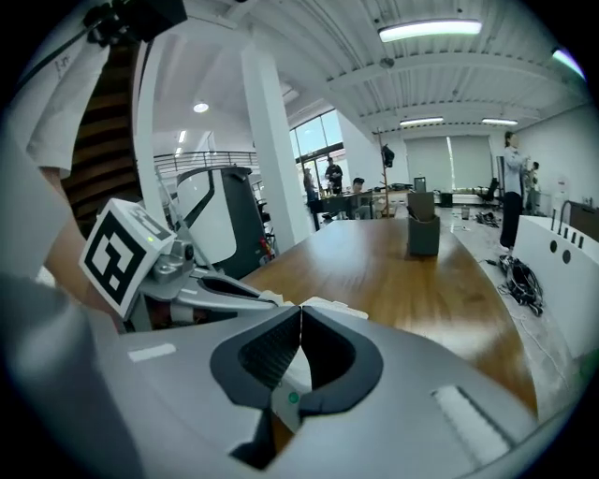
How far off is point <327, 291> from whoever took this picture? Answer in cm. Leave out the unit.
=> 27
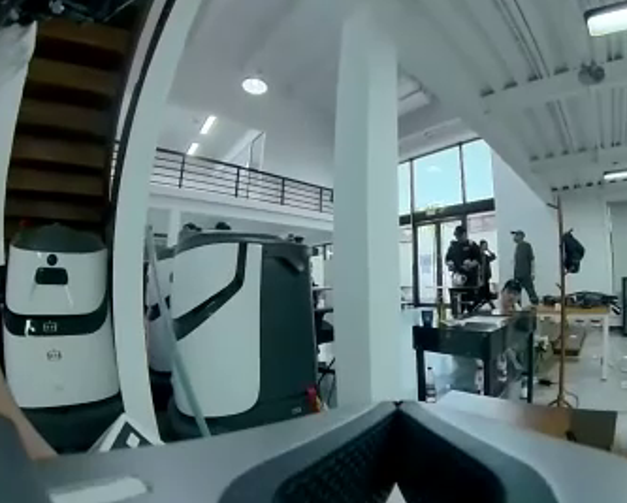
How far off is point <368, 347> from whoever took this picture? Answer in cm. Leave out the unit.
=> 107
